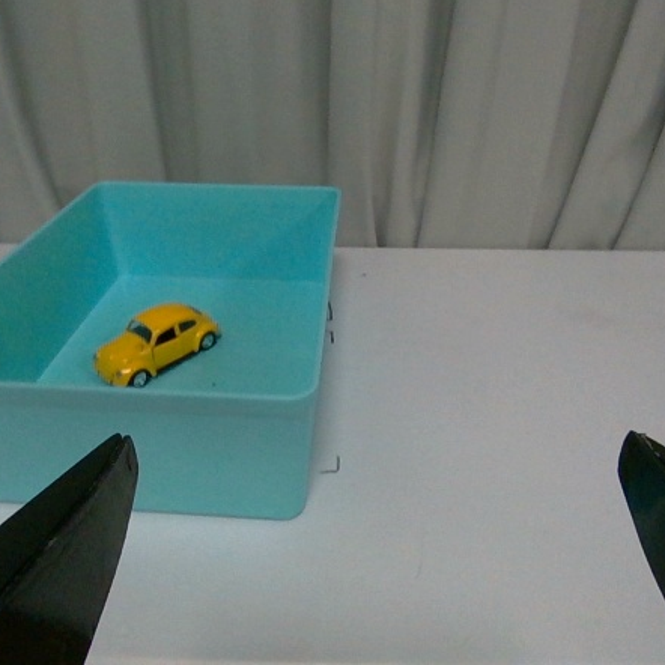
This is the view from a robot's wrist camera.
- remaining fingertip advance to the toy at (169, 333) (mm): 329
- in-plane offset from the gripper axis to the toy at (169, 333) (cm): left by 12.3, down by 18.4
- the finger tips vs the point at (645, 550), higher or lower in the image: higher
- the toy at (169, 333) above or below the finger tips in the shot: above
